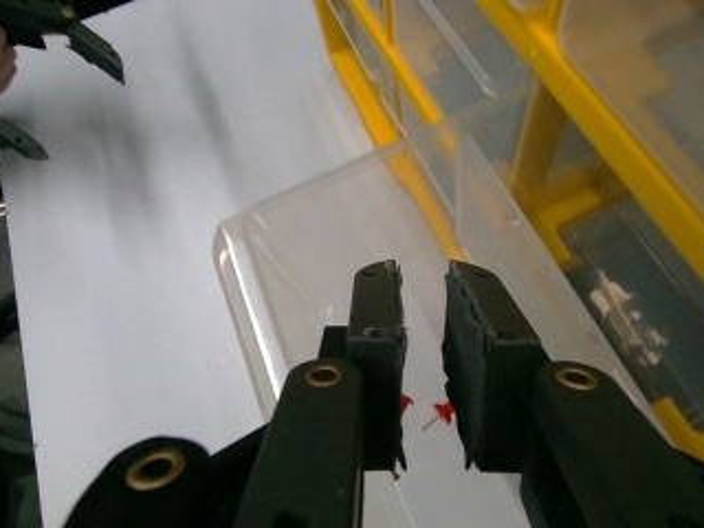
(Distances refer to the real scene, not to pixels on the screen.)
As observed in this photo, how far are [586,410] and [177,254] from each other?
351mm

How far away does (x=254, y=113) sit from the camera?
422 mm

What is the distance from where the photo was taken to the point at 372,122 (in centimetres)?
36.7

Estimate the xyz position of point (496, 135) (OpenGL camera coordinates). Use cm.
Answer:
(4.7, 4.2, -15.2)

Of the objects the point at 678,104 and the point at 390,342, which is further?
the point at 678,104

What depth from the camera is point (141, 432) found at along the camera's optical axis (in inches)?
12.43

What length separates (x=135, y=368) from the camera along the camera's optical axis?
1.103 feet

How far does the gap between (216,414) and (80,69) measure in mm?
381

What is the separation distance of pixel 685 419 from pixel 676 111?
12.4 cm

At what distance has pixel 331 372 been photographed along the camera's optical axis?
0.231 ft

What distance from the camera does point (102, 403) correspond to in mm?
329

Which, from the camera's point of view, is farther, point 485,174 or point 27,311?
point 27,311

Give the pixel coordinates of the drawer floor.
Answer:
[293, 254]

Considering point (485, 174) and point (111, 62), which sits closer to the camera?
point (485, 174)

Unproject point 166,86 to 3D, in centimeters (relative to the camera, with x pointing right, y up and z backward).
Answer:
(-17.3, 16.5, -45.2)

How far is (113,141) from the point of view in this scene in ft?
1.42

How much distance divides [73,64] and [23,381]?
0.31 metres

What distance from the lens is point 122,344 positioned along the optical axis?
1.134ft
